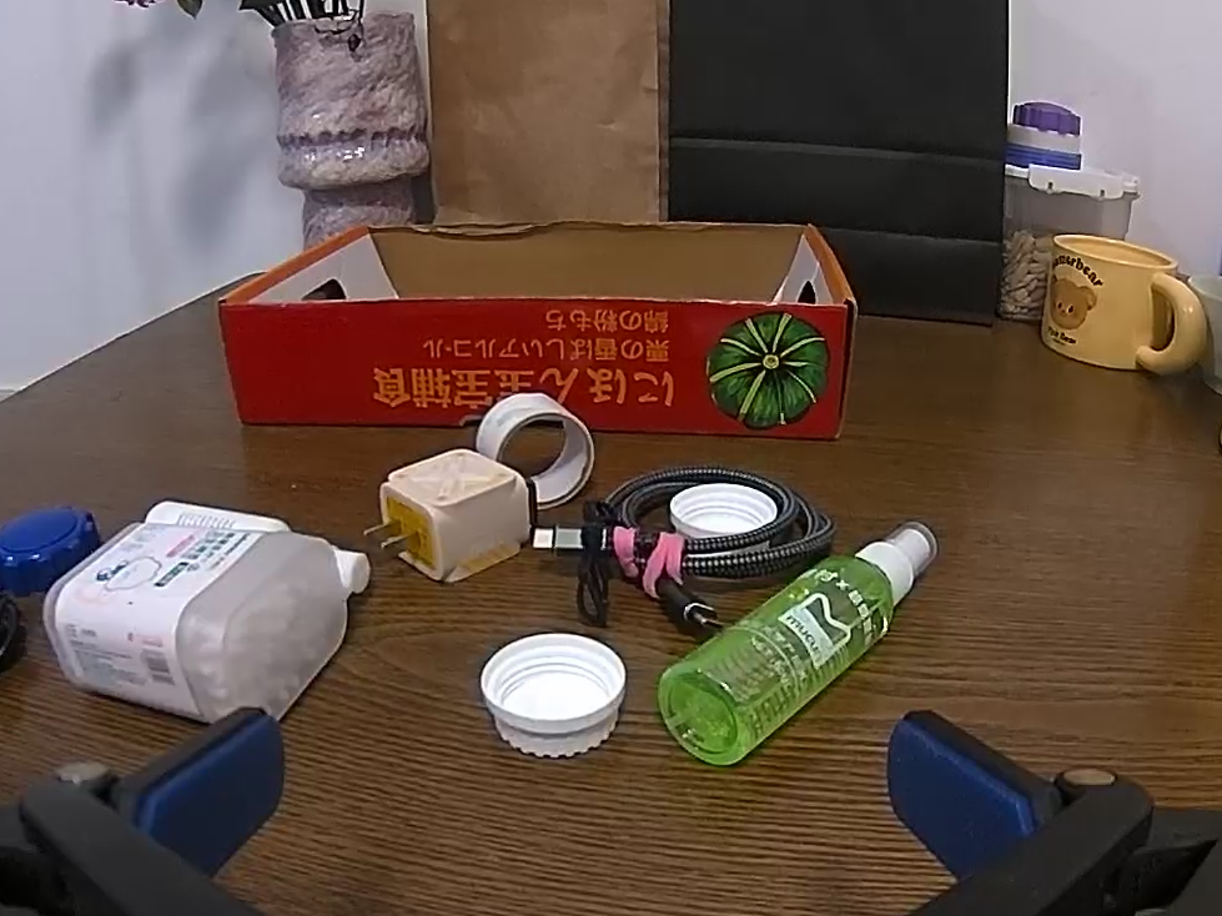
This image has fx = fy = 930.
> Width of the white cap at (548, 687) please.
3.9 centimeters
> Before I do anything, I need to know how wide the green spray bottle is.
3.0 centimeters
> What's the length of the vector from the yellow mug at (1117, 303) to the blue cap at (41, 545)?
62.3 centimeters
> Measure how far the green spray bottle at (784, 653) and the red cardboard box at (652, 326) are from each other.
22.0 centimeters
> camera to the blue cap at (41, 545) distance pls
32.9 centimeters
